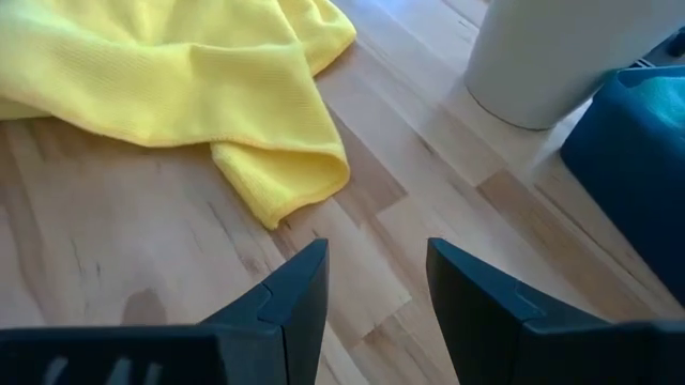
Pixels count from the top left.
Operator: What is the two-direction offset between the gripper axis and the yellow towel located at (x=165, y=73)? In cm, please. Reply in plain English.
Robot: In gripper coordinates, pointing the fingers straight at the yellow towel located at (x=165, y=73) calls for a shift of 11.7 centimeters left and 5.1 centimeters up.
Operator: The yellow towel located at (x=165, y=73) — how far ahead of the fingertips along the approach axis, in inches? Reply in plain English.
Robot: In the pointing direction, the distance still to close between the jaws and the yellow towel located at (x=165, y=73) is 4.6 inches.
